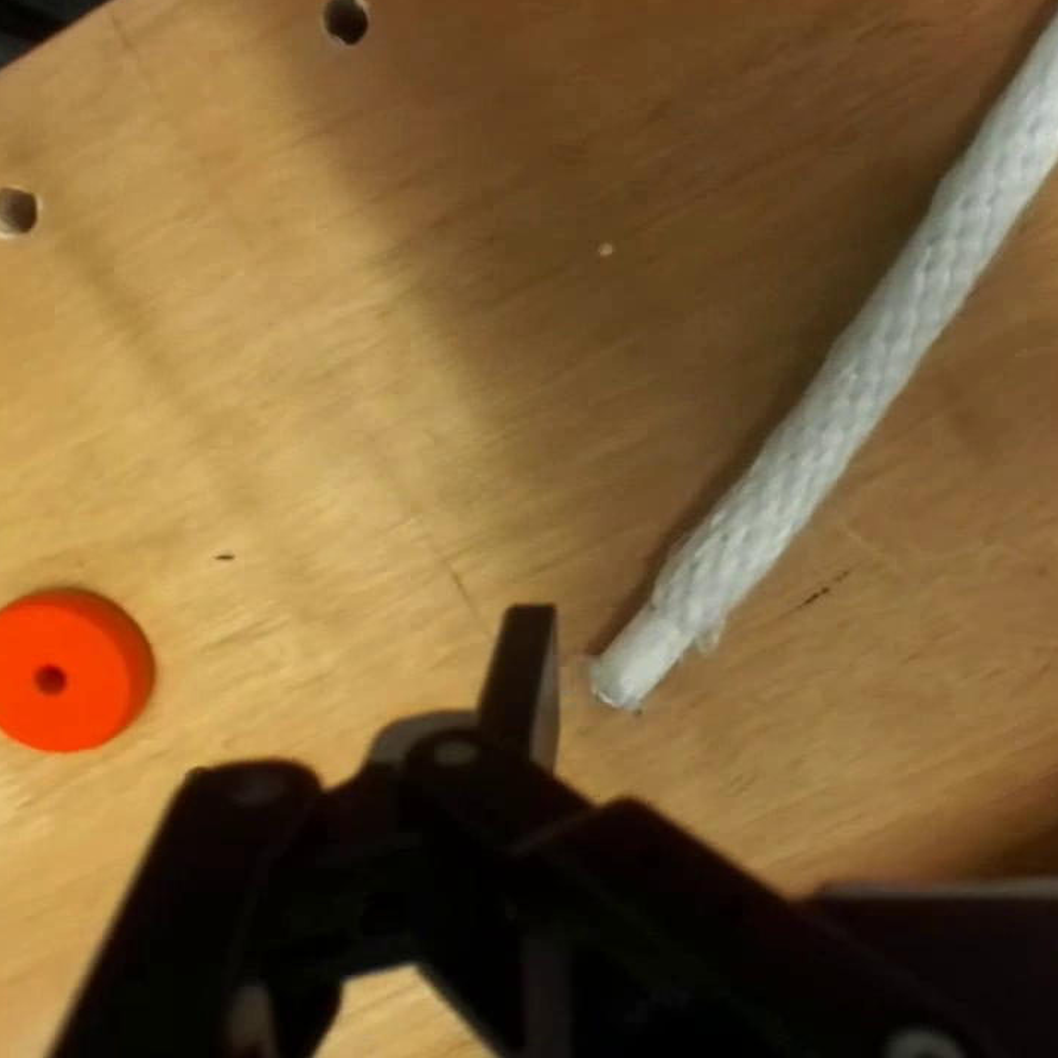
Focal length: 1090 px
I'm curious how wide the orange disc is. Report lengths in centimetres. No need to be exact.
4

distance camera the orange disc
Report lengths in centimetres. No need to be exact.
24

